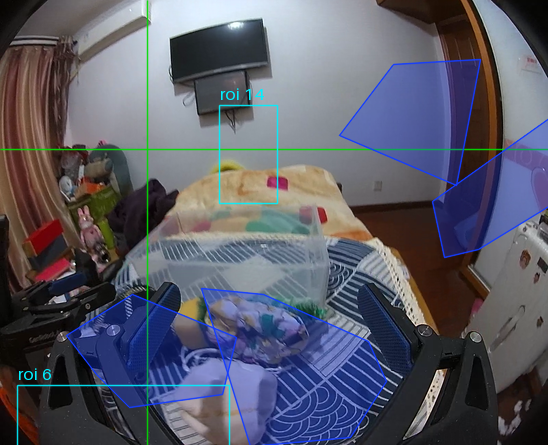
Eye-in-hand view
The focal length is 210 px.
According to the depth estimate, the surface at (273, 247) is 37.3 cm from the camera.
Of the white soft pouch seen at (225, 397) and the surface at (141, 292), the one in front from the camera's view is the white soft pouch seen at (225, 397).
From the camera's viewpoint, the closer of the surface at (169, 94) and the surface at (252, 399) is the surface at (252, 399).
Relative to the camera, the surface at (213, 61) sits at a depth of 114.3 cm.
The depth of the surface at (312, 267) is 20.2 cm.
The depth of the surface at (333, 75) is 125.0 cm.
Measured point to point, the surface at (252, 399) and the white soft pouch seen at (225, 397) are 1.9 cm apart.
